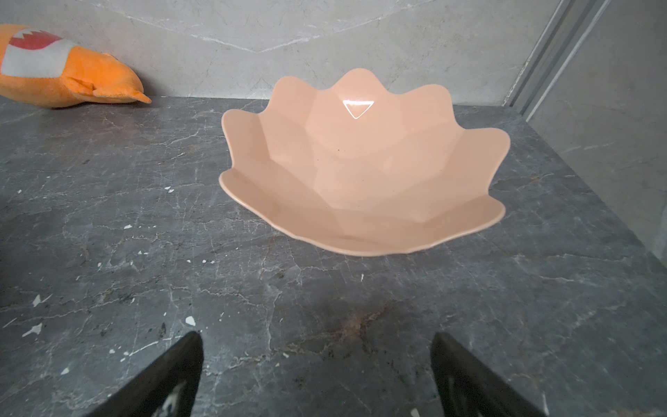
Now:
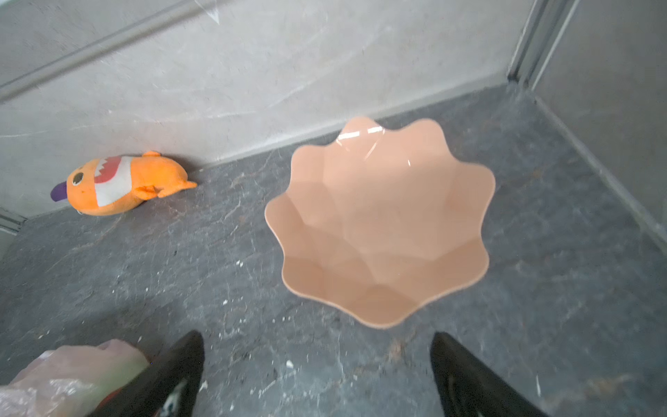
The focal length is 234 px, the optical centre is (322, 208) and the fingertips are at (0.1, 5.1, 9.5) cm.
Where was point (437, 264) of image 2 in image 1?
[428, 224]
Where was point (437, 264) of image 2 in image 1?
[428, 224]
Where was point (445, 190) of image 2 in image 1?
[445, 157]
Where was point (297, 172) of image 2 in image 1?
[278, 100]
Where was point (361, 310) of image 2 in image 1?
[322, 242]
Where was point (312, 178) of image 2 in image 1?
[293, 117]
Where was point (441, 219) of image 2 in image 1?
[436, 184]
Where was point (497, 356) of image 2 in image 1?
[491, 357]
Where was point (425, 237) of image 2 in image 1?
[413, 202]
